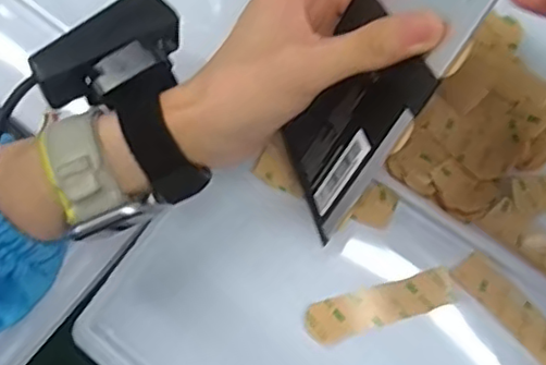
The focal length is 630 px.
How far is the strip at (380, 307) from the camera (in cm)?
33.7
